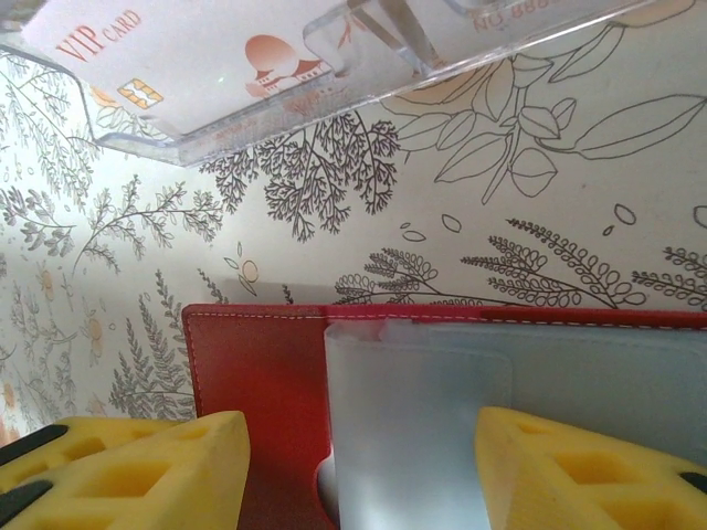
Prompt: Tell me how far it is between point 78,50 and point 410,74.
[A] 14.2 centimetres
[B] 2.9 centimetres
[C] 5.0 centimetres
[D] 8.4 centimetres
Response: D

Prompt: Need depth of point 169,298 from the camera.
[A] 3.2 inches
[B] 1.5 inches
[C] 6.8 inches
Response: C

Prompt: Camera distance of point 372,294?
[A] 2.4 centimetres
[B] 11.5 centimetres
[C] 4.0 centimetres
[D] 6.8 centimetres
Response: B

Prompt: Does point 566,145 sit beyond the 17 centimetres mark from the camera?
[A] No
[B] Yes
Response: A

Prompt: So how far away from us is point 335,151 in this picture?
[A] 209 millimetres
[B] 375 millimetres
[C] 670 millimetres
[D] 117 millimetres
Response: D

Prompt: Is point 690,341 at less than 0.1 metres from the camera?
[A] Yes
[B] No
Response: A

